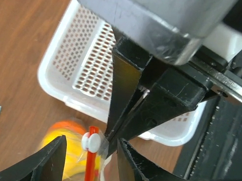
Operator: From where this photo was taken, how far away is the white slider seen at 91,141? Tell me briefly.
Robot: Approximately 15.4 cm.
